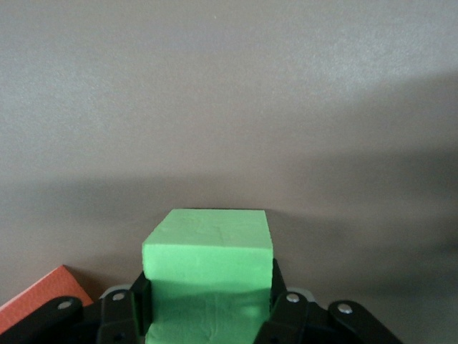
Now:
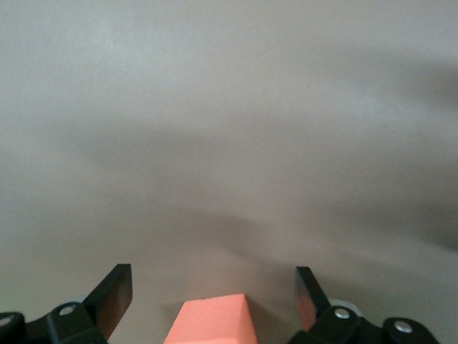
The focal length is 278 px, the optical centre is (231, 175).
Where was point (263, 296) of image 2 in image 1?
[85, 256]
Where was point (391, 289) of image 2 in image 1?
[224, 179]
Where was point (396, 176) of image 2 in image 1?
[157, 29]
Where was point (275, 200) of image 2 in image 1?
[36, 125]
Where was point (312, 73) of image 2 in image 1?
out of view
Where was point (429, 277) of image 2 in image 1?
[259, 143]
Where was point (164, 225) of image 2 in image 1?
out of view
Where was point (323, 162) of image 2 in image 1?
[64, 50]
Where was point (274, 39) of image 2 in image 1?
out of view
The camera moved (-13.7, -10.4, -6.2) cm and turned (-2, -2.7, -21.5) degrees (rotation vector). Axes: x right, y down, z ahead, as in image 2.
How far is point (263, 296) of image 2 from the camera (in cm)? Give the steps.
In image 1: (85, 256)
Lens distortion: small
Without the rotation = (85, 256) rotated by (2, 2.7, 21.5) degrees = (85, 189)
Shift in x = 85 − 263 = -178 px
Pixels from centre = 85 − 231 = -146 px
Depth = (focal length × move right − pixels from centre × move ahead) ÷ shift = (278 × (-13.7) − (-146) × (-6.2)) ÷ (-178) = (-3808.6 − 905.2) ÷ (-178) = -4713.8 ÷ (-178) = 26.5 cm
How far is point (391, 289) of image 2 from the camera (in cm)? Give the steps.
In image 1: (224, 179)
Lens distortion: small
Without the rotation = (224, 179) rotated by (2, 2.7, 21.5) degrees = (238, 169)
Shift in x = 238 − 391 = -153 px
Pixels from centre = 238 − 231 = 7 px
Depth = (focal length × move right − pixels from centre × move ahead) ÷ shift = (278 × (-13.7) − 7 × (-6.2)) ÷ (-153) = (-3808.6 − (-43.4)) ÷ (-153) = -3765.2 ÷ (-153) = 24.6 cm
